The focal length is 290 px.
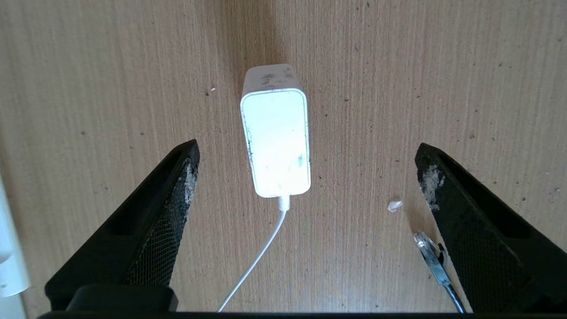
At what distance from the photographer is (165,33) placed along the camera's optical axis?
179mm

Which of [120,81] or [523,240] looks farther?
[120,81]

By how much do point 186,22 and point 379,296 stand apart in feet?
0.794

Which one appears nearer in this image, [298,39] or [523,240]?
[523,240]

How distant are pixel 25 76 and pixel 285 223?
194 millimetres

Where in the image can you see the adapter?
(276,142)

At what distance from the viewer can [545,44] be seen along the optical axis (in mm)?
190

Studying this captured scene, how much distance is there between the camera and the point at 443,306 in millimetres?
231

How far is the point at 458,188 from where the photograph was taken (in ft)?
0.293

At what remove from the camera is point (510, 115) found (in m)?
0.199

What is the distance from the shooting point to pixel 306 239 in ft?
0.701

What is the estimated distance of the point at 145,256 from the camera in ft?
0.229

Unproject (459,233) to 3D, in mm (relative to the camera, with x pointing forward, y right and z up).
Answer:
(89, 55, -22)

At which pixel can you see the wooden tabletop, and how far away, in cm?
[443,67], 19.1 cm

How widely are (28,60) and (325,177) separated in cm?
20.5

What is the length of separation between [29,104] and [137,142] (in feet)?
0.230

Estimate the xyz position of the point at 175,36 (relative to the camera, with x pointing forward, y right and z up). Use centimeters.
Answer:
(18.0, -6.8, 8.0)

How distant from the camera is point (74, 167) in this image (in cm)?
19.3

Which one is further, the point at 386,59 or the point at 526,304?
the point at 386,59
